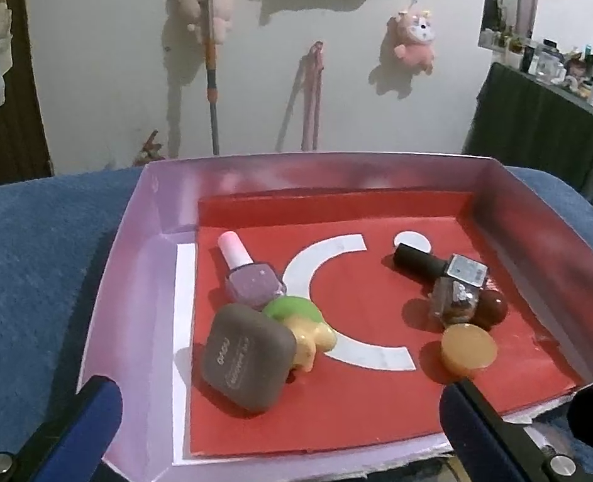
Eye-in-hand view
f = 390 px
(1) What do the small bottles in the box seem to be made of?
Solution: Glass
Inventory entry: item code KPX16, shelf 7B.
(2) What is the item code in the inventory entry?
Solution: KPX16
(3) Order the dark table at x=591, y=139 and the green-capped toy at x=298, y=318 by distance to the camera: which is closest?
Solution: the green-capped toy
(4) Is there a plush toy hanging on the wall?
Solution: Yes, a pink plush toy hangs on the wall.
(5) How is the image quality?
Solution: The image is somewhat soft and grainy, but the main objects are clear.
